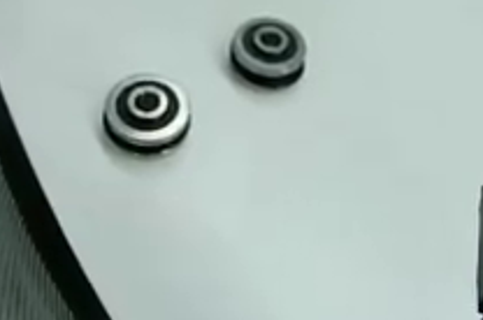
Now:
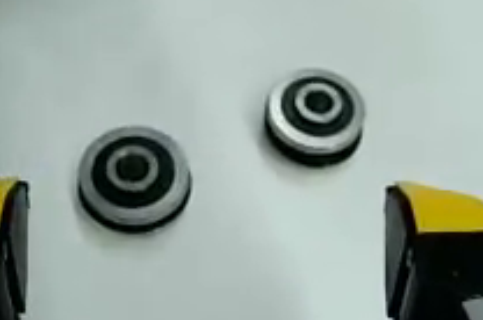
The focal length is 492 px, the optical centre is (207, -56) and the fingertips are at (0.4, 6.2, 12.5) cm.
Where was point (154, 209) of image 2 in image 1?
[167, 131]
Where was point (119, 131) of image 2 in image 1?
[132, 77]
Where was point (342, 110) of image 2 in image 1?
[288, 44]
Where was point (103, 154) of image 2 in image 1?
[123, 94]
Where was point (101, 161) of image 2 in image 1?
[122, 99]
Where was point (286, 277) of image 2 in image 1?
[274, 169]
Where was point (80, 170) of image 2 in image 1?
[104, 109]
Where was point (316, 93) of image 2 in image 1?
[268, 34]
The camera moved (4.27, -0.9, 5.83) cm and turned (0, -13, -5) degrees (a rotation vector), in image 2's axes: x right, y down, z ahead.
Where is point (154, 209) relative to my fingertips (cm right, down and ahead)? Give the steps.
In image 1: (167, 131)
Lens distortion: large, but it mostly cancels out here
With the camera's turn undone = (167, 131) rotated by (0, 13, 5) degrees = (263, 132)
Disparity in x = 263 − 154 = 109 px
Pixels from centre = 263 − 207 = 56 px
Depth = (focal length × move right − pixels from centre × move ahead) ÷ disparity = (492 × 4.27 − 56 × 5.83) ÷ 109 = (2100.84 − 326.48) ÷ 109 = 1774.36 ÷ 109 = 16.3 cm
Right of the camera ≈ -2.0 cm
Down from the camera ≈ 9.9 cm
From the fingertips = (right, down, depth) − fingertips = (-2.0, 9.9, 16.3) − (0.4, 6.2, 12.5) = (-2.4, 3.7, 3.8) cm
Is that point where the fingertips would close? no
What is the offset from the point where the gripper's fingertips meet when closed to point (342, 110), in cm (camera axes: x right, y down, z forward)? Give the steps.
In image 1: (288, 44)
Lens distortion: too large to triangulate
Estimated depth ≈ 19.2 cm
Right of the camera ≈ 5.6 cm
Down from the camera ≈ 6.9 cm
From the fingertips = (right, down, depth) − fingertips = (5.6, 6.9, 19.2) − (0.4, 6.2, 12.5) = (5.2, 0.7, 6.7) cm
Is that point where the fingertips would close? no
